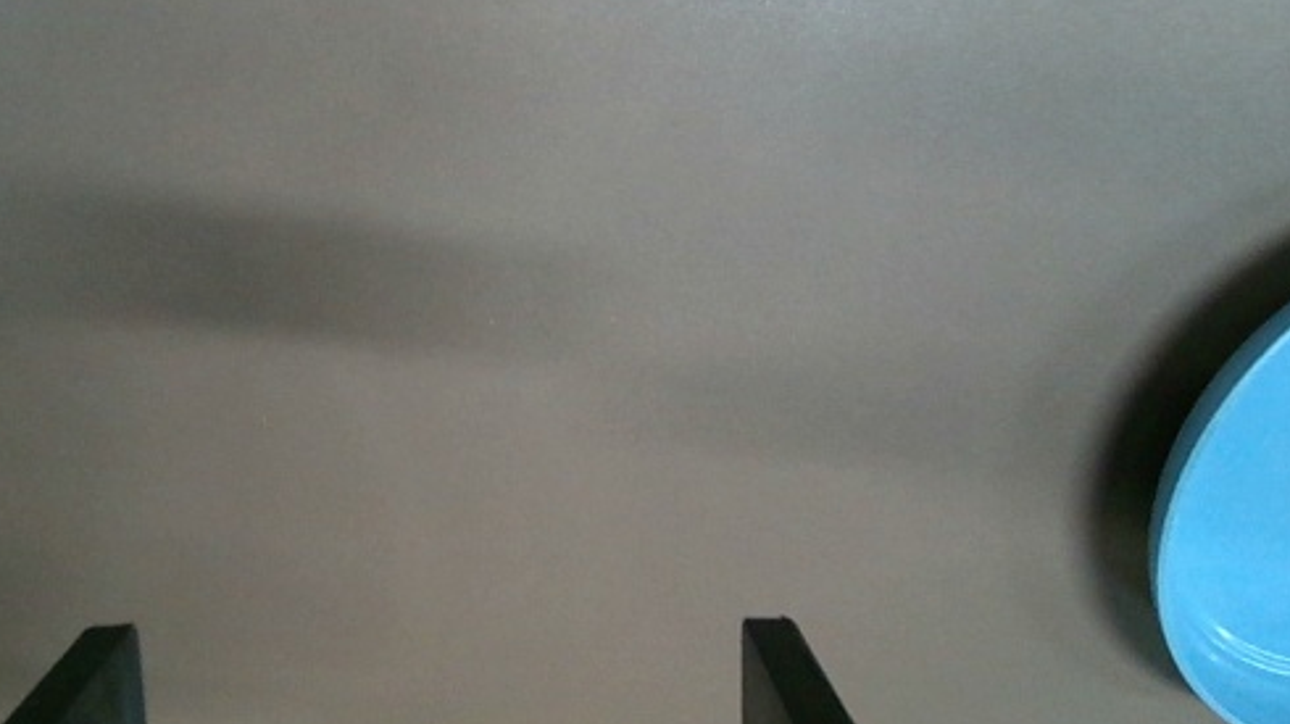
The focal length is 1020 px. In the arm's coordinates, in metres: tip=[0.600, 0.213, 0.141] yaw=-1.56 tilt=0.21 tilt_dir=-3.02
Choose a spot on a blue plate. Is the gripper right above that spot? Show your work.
Blue plate: at (1251, 509)
Spot straight below the gripper: (457, 312)
Offset right in the image ≈ 0.259 m
Offset up in the image ≈ -0.076 m
Image right, in the arm's axes = (cos(yaw), sin(yaw)) = (cos(-1.56), sin(-1.56)) = (0.011, -1.000)
Image up, in the arm's axes = (-sin(yaw), cos(yaw)) = (1.000, 0.011)
Move = offset right * image right + offset up * image up = 0.259 * (0.011, -1.000) + (-0.076) * (1.000, 0.011) = (-0.073, -0.260) m
New position = tip + move = (0.600, 0.213) + (-0.073, -0.260) = (0.527, -0.047) m
Distance to move = sqrt((-0.073)^2 + (-0.260)^2) = 0.270 m
Lined up (within 0.02 m)? 0.270 >= 0.02, so no
